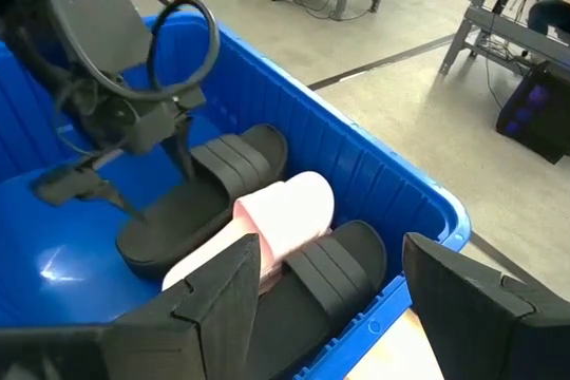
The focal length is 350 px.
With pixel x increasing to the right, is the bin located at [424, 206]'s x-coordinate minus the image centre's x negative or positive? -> Positive.
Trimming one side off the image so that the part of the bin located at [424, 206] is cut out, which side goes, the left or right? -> Right.
